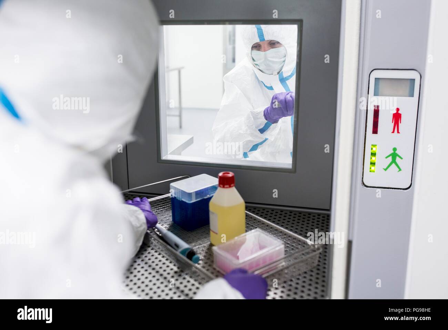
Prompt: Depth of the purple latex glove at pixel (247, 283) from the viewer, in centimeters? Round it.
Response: 120 cm

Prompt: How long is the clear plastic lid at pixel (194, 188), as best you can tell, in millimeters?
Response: 116 mm

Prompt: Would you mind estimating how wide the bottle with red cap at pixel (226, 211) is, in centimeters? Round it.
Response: 8 cm

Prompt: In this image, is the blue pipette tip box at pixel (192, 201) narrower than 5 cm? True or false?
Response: False

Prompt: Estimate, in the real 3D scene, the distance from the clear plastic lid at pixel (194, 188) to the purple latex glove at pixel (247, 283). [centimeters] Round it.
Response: 35 cm

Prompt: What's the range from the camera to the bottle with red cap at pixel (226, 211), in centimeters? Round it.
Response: 138 cm

